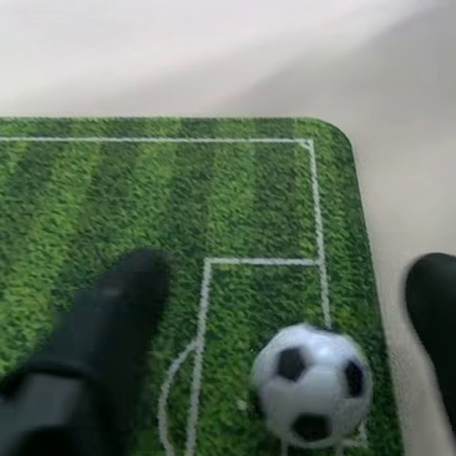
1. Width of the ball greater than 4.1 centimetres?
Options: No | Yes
No
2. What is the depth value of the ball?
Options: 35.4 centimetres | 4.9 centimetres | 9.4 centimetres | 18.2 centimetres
9.4 centimetres
